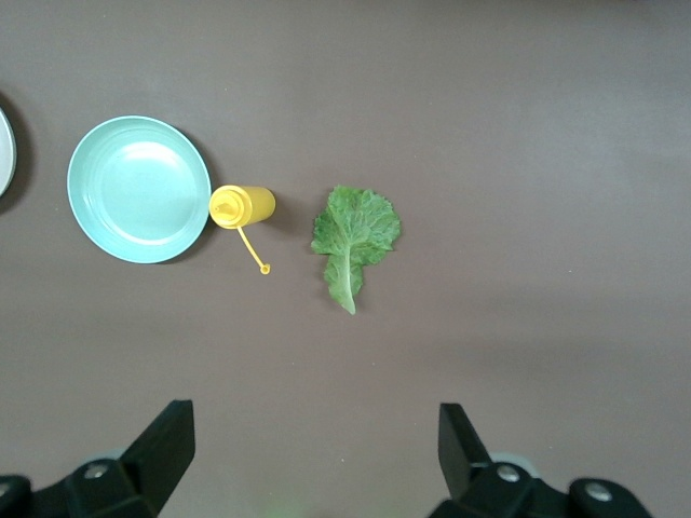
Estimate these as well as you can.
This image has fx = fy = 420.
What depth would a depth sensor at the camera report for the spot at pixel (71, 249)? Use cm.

60.9 cm.

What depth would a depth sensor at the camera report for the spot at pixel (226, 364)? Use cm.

63.6 cm.

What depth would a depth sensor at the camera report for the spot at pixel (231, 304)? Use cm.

61.9 cm.

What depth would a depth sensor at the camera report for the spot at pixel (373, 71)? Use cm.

55.4 cm.

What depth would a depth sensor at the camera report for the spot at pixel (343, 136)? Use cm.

57.1 cm.

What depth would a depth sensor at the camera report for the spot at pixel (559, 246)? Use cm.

59.0 cm.

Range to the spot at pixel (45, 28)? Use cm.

55.5 cm.

